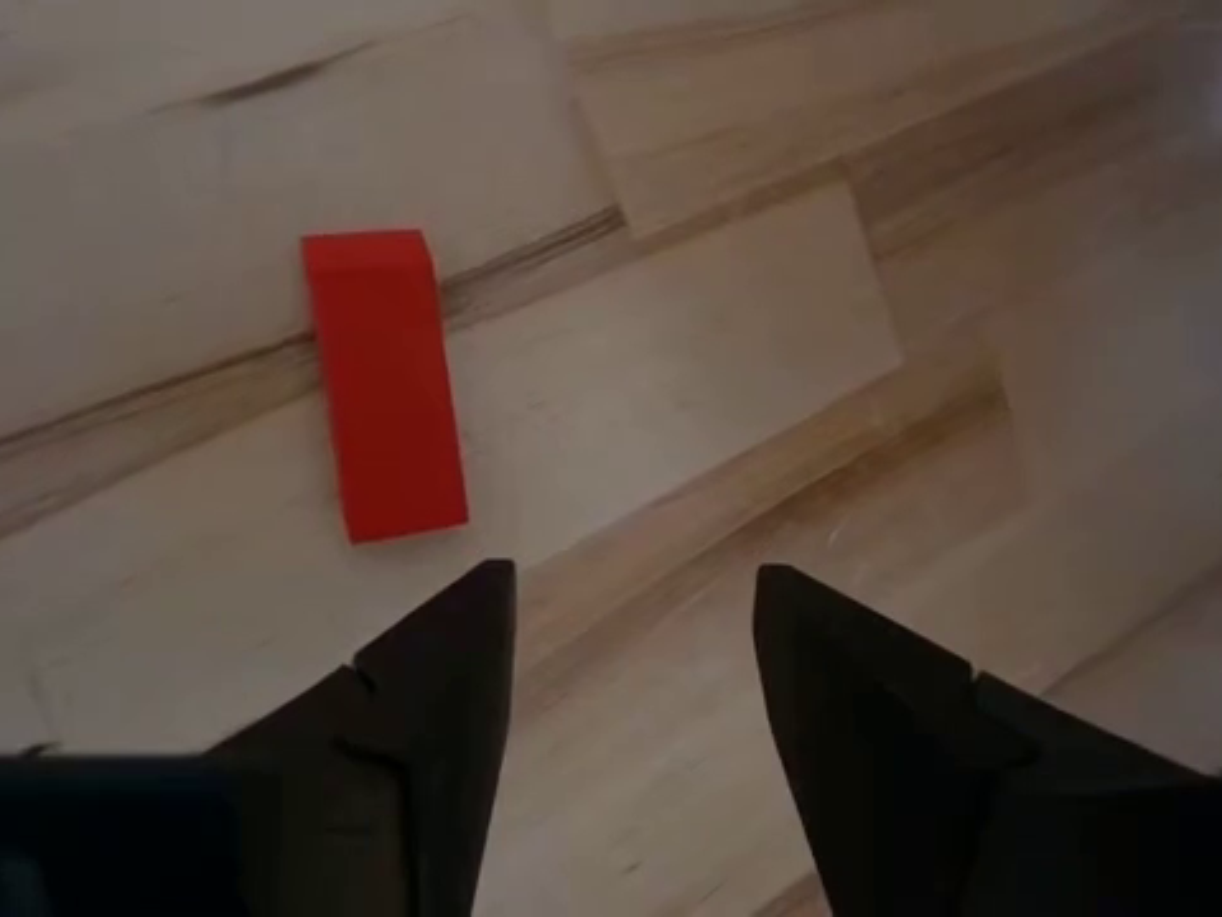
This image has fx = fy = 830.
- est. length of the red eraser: 2.0 inches
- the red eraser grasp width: 0.8 inches
